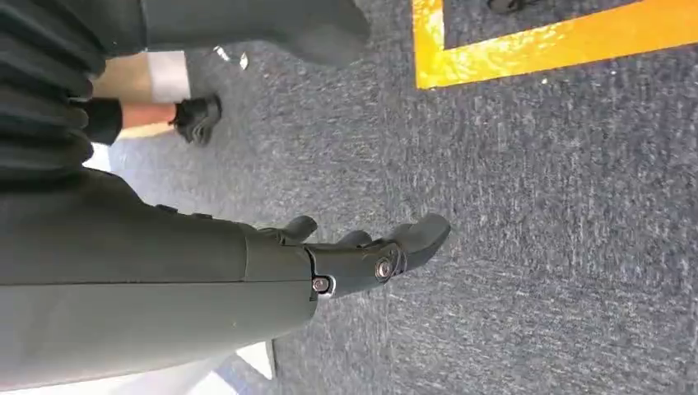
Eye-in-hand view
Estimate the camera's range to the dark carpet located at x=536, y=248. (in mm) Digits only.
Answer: 567
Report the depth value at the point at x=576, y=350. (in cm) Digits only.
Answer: 55.3
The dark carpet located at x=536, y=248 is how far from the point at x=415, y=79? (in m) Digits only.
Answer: 0.366
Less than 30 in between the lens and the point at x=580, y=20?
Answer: yes
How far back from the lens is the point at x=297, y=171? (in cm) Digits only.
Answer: 97.9
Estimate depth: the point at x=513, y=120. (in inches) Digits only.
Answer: 21.9
